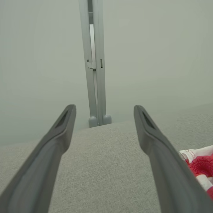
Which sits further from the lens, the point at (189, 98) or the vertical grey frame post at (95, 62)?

The point at (189, 98)

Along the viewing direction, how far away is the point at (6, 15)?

43.8 cm

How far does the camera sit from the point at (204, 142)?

29.5 cm

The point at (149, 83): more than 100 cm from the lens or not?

No

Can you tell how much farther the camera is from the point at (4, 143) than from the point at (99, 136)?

26.1 cm

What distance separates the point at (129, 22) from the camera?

56.0 cm

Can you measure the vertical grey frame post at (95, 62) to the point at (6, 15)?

33.8 cm

